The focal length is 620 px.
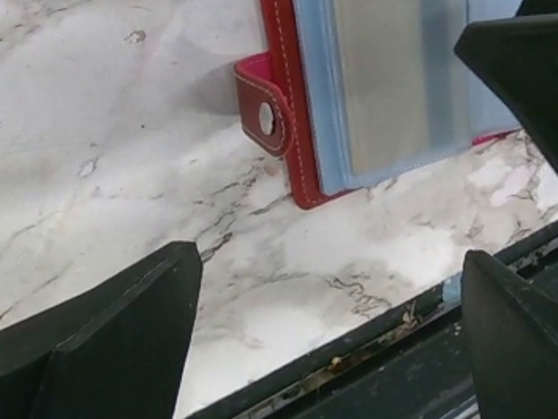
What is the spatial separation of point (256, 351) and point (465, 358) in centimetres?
13.2

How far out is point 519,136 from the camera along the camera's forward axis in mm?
287

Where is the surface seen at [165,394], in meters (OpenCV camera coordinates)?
(-0.022, 0.036, 0.127)

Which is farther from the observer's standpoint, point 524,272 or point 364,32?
point 524,272

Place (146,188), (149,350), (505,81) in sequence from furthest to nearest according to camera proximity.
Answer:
(146,188)
(505,81)
(149,350)

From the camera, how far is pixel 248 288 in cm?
24.8

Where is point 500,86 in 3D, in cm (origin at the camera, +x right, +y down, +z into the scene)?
(7.0, -3.9, 18.9)

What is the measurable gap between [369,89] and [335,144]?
0.94 inches

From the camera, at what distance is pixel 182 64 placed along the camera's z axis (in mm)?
204

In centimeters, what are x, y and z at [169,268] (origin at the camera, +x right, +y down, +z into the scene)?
(-2.2, 1.2, 12.8)

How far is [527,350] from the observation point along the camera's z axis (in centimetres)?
8.8

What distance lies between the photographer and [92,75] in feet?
0.635

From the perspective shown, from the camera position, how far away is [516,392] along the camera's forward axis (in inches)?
3.69

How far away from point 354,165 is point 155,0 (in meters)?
0.093

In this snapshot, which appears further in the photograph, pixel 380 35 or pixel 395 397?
pixel 395 397

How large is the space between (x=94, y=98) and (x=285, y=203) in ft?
0.265

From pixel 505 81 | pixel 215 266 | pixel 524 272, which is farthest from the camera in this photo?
pixel 524 272

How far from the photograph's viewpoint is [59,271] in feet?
0.696

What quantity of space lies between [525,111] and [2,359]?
0.159m

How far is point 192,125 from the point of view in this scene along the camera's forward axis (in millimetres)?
213

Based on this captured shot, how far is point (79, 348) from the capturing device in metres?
0.089

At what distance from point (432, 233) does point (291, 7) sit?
129 mm
